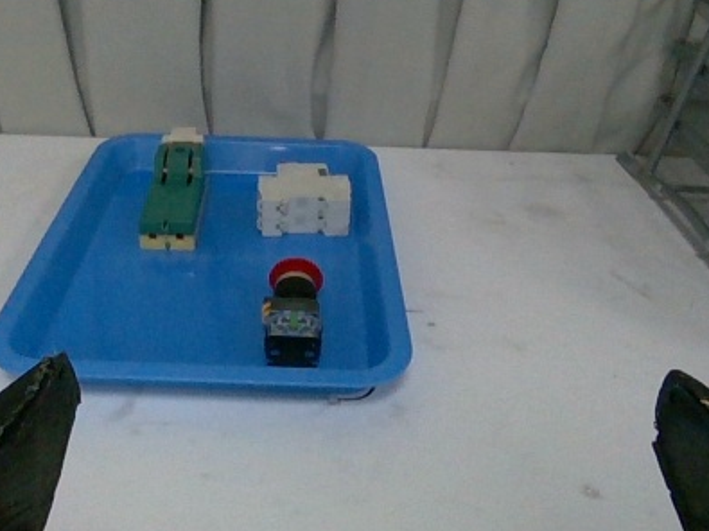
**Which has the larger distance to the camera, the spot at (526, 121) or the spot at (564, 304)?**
the spot at (526, 121)

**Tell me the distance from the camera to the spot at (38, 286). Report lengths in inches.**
18.6 inches

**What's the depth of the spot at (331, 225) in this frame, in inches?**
23.4 inches

